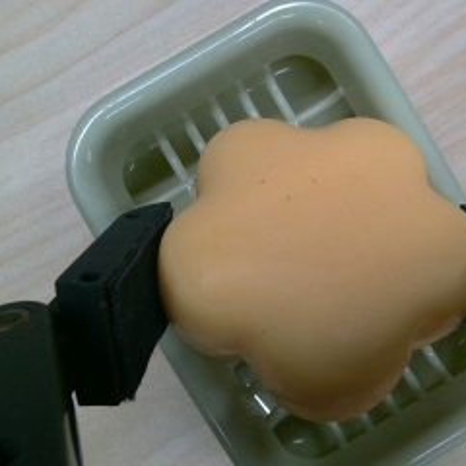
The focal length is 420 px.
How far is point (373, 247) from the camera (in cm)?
7.2
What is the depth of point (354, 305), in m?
0.07
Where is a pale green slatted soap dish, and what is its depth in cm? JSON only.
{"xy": [290, 65], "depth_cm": 12.1}
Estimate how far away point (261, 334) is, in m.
0.07
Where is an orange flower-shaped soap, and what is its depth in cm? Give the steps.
Position in the image: (323, 257)
Edges: (212, 355), (417, 150)
Span in pixels = √((417 − 212)² + (355 − 150)²) = 290 px
Real span ≈ 5.3 cm
Depth = focal length × real span / span in pixels = 420 × 5.3 / 290 = 7.7 cm
